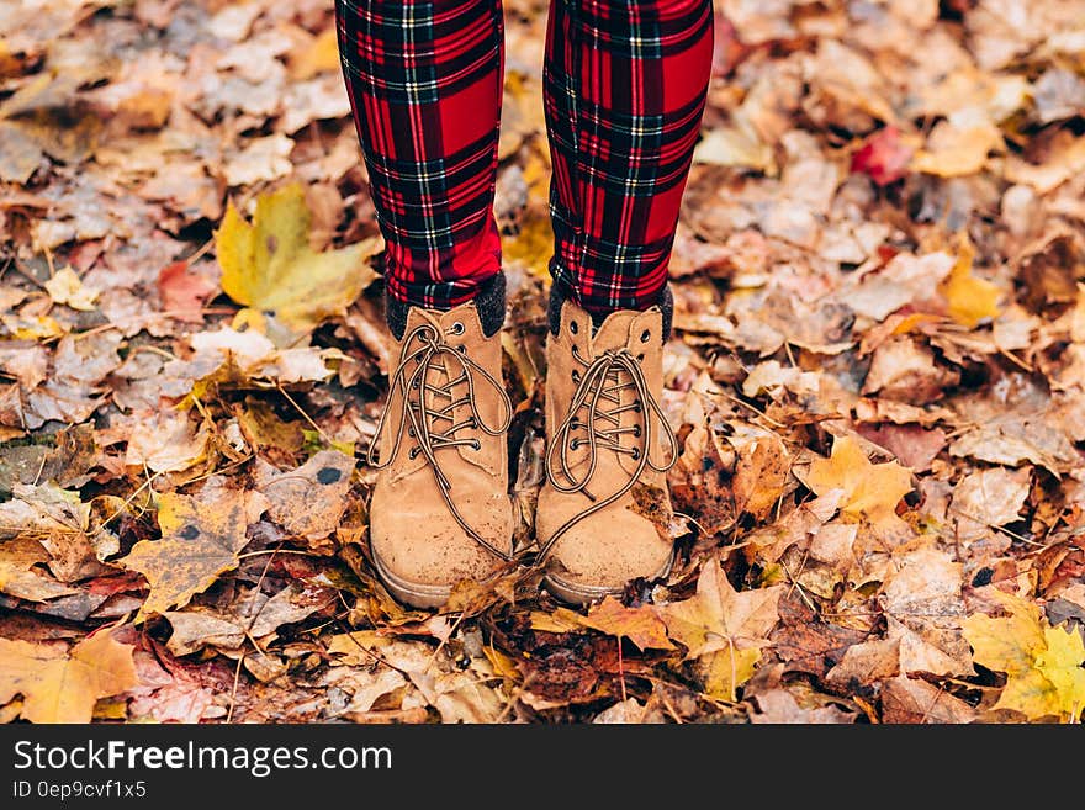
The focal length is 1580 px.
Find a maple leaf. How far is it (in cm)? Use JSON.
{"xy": [289, 263], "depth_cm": 139.4}
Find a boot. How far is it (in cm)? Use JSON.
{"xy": [443, 459], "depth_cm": 114.5}
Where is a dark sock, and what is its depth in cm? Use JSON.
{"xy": [602, 316], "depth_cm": 111.6}
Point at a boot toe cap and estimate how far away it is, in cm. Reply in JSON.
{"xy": [435, 549], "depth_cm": 112.3}
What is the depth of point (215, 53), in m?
1.702
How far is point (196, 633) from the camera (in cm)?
109.4
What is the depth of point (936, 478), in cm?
126.2
